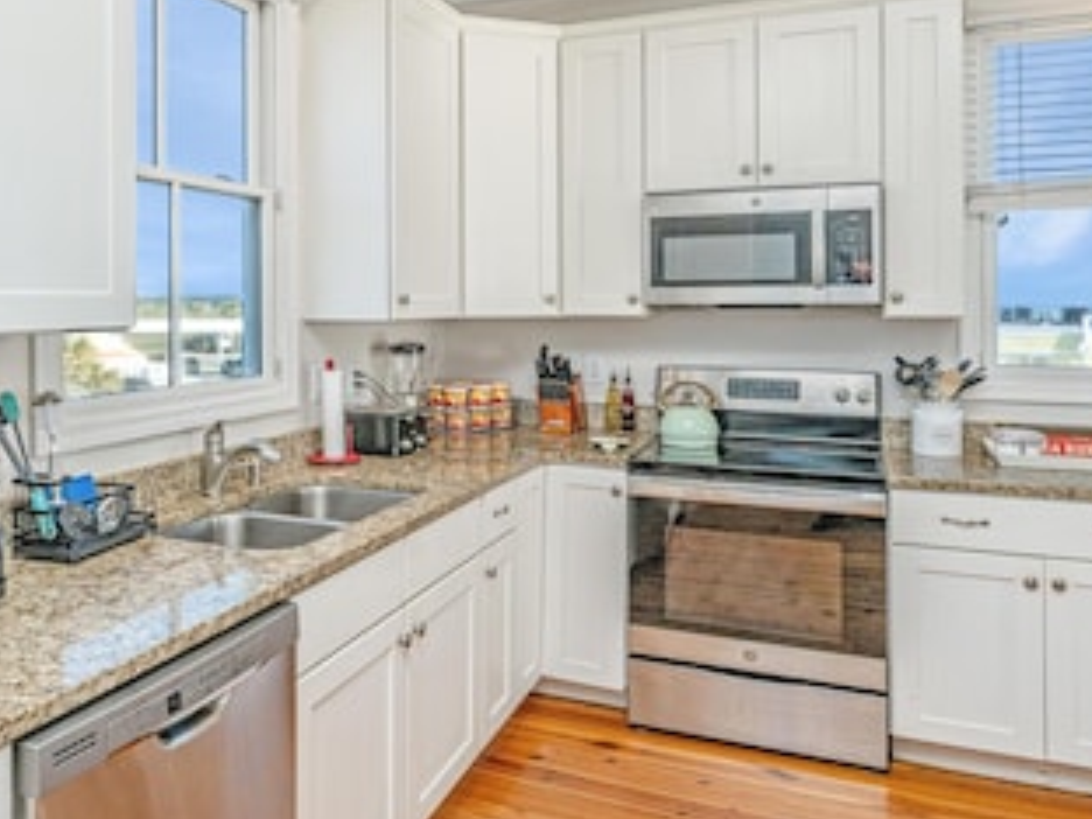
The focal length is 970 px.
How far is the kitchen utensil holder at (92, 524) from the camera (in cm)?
189.8
